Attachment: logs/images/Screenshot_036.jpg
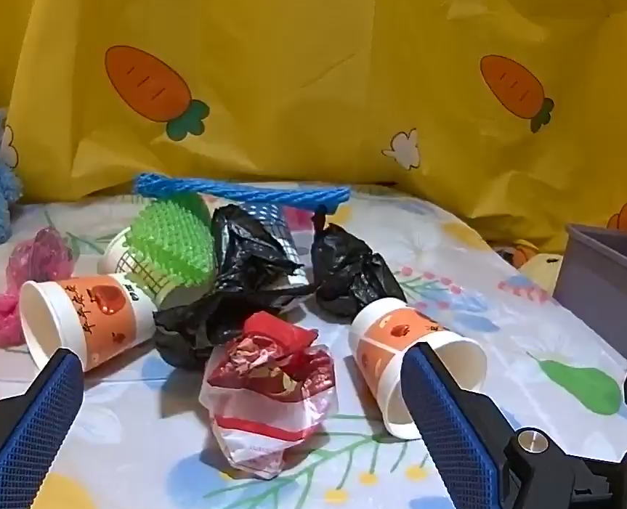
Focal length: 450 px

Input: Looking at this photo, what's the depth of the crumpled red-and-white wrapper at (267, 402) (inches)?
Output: That's 8.2 in.
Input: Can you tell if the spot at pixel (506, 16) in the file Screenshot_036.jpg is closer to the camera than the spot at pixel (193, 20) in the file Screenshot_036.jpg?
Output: no
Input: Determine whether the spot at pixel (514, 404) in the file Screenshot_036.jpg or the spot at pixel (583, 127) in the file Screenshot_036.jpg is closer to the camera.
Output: The spot at pixel (514, 404) in the file Screenshot_036.jpg is closer to the camera.
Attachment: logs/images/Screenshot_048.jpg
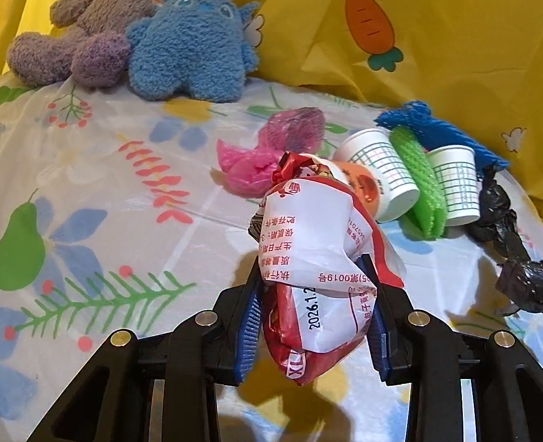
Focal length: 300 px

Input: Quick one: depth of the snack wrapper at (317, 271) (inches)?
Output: It's roughly 3.5 in from the lens.
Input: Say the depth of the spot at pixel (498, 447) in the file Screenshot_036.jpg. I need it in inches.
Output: That's 2.9 in.
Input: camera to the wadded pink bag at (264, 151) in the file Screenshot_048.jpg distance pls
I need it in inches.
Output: 9.8 in, roughly.
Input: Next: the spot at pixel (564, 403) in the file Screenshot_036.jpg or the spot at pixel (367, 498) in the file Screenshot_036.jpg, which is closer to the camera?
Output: The spot at pixel (367, 498) in the file Screenshot_036.jpg is closer to the camera.
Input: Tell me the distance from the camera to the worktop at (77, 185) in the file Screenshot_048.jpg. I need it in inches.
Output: About 8.4 in.
